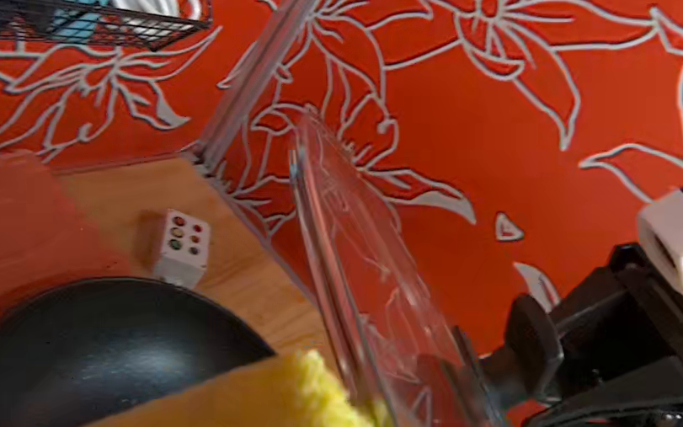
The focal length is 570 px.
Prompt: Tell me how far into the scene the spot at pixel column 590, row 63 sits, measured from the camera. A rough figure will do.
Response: Measured from the camera, the spot at pixel column 590, row 63 is 686 millimeters away.

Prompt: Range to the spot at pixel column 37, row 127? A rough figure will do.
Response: The image puts the spot at pixel column 37, row 127 at a depth of 671 millimeters.

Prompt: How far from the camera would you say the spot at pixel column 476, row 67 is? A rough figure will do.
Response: Measured from the camera, the spot at pixel column 476, row 67 is 753 millimeters away.

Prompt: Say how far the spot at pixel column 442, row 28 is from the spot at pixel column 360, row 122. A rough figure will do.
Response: The vector from the spot at pixel column 442, row 28 to the spot at pixel column 360, row 122 has a length of 180 millimeters.

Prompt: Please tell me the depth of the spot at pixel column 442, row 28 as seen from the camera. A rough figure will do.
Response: The spot at pixel column 442, row 28 has a depth from the camera of 765 millimeters.

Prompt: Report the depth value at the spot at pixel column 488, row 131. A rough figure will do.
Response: The camera sees the spot at pixel column 488, row 131 at a depth of 763 millimeters.

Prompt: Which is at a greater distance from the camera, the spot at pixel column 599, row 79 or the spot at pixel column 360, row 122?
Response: Of the spot at pixel column 599, row 79 and the spot at pixel column 360, row 122, the one sitting further away is the spot at pixel column 360, row 122.

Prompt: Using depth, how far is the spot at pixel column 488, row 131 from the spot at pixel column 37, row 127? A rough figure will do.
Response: Taking depth into account, the spot at pixel column 488, row 131 and the spot at pixel column 37, row 127 are 566 millimeters apart.

